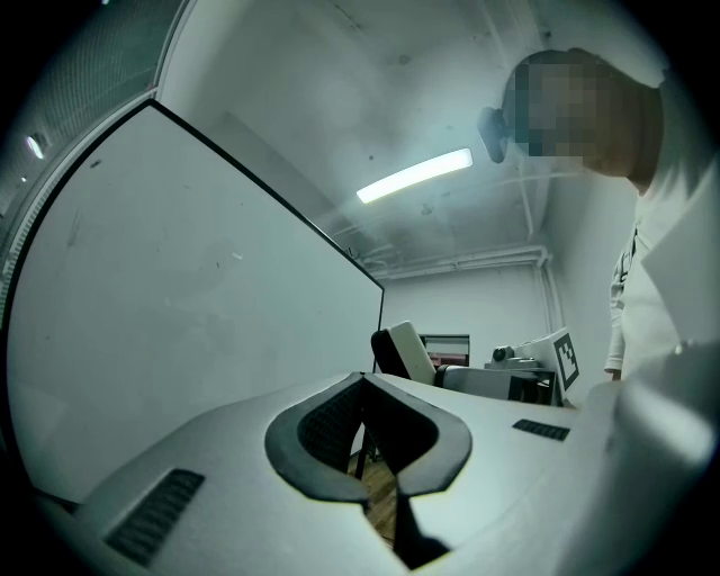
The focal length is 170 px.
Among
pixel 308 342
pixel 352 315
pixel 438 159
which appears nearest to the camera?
pixel 308 342

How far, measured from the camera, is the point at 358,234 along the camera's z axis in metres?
2.89

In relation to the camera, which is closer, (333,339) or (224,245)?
(224,245)

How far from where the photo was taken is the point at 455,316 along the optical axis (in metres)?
2.42

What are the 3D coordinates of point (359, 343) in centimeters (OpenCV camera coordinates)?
(-0.4, 24.7, 73.8)

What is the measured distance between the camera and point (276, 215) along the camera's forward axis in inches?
17.31

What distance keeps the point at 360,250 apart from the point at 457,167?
2.27 metres

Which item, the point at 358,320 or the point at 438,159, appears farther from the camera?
the point at 438,159

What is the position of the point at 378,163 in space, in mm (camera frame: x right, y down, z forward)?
(253, -1727, 2030)

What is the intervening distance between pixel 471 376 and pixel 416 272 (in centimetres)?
284.1

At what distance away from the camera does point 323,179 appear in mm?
2410

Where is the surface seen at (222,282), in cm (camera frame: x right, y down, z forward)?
(-30.4, -1.3, 31.5)

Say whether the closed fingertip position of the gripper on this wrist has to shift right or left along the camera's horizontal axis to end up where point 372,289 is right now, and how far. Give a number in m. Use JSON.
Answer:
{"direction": "right", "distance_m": 0.058}

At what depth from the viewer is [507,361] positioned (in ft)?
0.50

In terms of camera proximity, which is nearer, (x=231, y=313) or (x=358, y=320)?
(x=231, y=313)

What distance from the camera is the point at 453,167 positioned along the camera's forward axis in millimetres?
1186

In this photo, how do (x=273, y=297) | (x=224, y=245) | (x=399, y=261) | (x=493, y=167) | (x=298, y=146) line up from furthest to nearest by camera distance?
(x=399, y=261)
(x=298, y=146)
(x=493, y=167)
(x=273, y=297)
(x=224, y=245)

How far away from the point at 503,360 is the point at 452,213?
7.863 feet

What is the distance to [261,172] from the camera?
197.4cm

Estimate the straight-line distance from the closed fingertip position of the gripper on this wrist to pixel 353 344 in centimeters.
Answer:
62.2

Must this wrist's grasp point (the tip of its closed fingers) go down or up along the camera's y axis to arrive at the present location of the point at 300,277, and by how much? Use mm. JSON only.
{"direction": "up", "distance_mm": 88}

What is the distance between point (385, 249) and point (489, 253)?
1687 mm

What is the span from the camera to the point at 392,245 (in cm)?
285.1

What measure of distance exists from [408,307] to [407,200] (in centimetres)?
172.8

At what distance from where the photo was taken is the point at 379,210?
2328 mm

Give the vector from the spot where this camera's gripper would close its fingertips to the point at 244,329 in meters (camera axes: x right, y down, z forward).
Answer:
(-0.278, 0.042, 0.239)

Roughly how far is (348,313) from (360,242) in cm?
253.8
